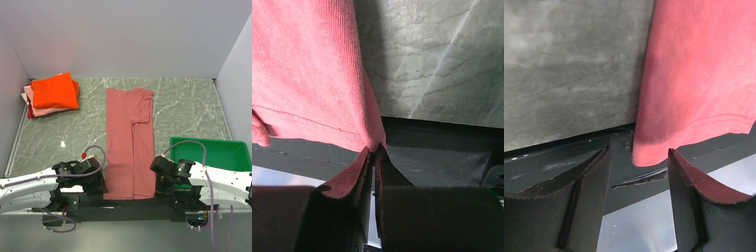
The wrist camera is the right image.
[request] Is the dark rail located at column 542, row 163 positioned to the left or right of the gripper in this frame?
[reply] In this image, the dark rail located at column 542, row 163 sits on the gripper's left.
